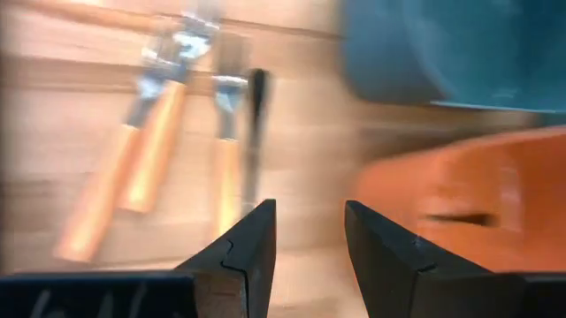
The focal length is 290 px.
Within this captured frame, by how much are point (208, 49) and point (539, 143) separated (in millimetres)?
364

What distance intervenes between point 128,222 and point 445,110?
0.340 metres

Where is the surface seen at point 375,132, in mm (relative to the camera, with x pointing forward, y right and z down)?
(300, 94, -30)

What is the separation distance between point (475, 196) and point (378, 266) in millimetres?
338

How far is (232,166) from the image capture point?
253mm

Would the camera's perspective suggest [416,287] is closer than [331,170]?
Yes

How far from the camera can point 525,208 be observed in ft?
1.165

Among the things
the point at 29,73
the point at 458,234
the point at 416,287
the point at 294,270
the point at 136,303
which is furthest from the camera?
the point at 458,234

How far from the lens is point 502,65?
0.346 m

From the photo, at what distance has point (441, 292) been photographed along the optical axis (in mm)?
52

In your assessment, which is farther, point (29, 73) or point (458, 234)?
point (458, 234)

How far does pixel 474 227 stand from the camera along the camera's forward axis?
1.134ft

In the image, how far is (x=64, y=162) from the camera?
21.3cm

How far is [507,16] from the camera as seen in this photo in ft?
1.118

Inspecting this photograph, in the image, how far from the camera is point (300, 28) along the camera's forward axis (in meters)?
0.268

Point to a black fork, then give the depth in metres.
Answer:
(256, 115), 0.258 metres

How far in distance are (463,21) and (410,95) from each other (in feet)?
0.633

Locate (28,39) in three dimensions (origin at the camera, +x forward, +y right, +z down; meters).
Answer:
(0.204, -0.185, -0.088)
